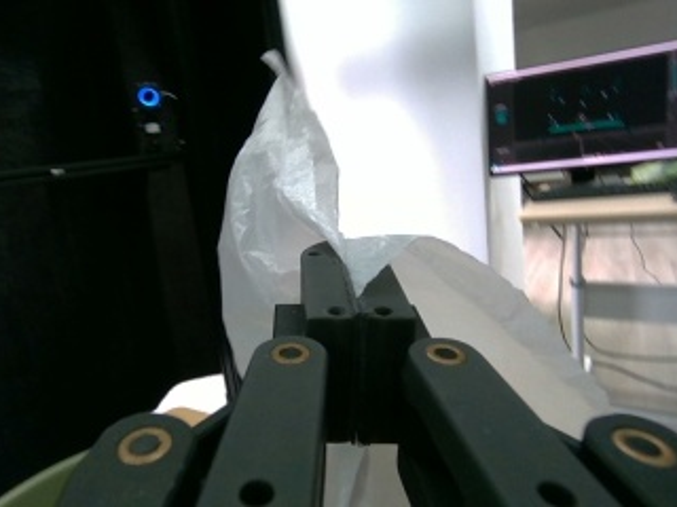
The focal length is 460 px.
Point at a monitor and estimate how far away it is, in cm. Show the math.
Position in the image: (597, 110)
Endpoints: (588, 58), (606, 165)
Span in the image = sqrt((606 - 588)^2 + (165 - 58)^2) = 109 px
True span: about 34.5 cm
Distance = focal length * true span / span in the image = 460 * 34.5 / 109 = 145.6 cm
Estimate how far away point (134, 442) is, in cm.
5.6
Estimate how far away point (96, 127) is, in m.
1.34
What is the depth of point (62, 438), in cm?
132.5
